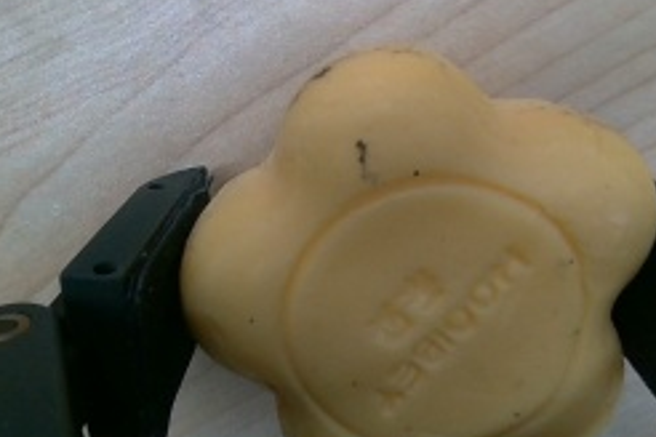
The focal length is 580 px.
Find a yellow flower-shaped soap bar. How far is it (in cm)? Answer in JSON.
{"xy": [414, 259], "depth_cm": 6.6}
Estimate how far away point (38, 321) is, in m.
0.07
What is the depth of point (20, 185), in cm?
10.6
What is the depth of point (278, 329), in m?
0.07
